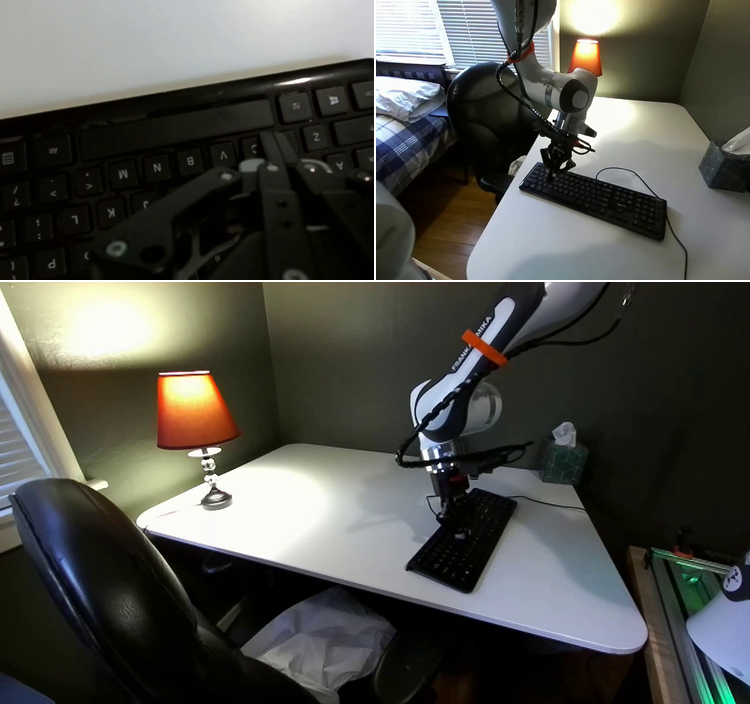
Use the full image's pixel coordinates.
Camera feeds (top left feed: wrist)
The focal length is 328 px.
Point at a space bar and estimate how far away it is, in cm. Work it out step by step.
Position in the image: (177, 129)
Endpoints: (82, 145), (271, 111)
Apparent size = sqrt((271 - 82)**2 + (145 - 111)**2) = 192 px
Real size ~ 11.0 cm
Distance from the camera = focal length * real size / apparent size = 328 * 11.0 / 192 = 18.8 cm
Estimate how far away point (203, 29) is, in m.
0.215
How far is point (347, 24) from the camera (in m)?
0.224
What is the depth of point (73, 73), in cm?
20.5
